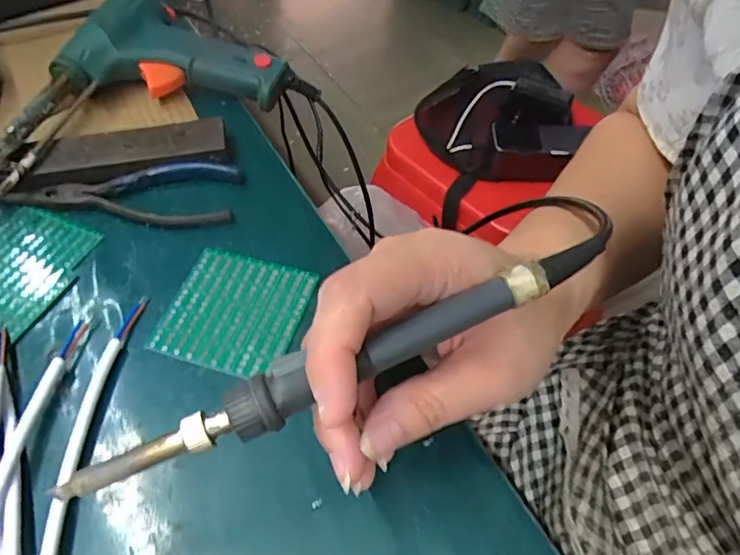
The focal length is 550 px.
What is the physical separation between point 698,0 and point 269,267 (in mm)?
223

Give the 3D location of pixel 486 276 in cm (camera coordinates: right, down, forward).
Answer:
(4.1, 0.0, 19.9)

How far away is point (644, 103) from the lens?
0.33 m

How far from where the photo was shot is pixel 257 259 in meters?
0.30

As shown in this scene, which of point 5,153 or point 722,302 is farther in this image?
point 5,153

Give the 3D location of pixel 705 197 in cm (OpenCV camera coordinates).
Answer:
(12.9, -3.1, 21.9)

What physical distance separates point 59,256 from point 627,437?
1.060 ft

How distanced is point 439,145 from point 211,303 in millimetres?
549

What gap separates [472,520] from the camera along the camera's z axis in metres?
0.23

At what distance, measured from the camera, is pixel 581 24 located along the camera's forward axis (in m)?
0.90

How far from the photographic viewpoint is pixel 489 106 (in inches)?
30.85

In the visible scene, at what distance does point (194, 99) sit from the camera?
392mm

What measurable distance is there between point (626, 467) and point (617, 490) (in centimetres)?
1.2

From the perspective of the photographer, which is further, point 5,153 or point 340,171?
point 340,171

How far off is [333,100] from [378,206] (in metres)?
0.90

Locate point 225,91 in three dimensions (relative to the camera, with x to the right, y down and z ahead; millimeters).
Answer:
(-103, -133, 389)

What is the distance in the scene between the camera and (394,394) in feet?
0.66

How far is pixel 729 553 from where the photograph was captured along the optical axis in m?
0.23

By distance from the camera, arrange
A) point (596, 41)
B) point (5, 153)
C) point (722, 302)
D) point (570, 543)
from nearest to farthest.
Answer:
1. point (722, 302)
2. point (570, 543)
3. point (5, 153)
4. point (596, 41)

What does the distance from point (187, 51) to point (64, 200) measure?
5.39 inches

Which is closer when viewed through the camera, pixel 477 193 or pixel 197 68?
pixel 197 68

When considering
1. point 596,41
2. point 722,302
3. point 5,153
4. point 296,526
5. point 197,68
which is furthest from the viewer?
point 596,41

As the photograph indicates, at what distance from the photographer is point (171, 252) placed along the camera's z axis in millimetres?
311
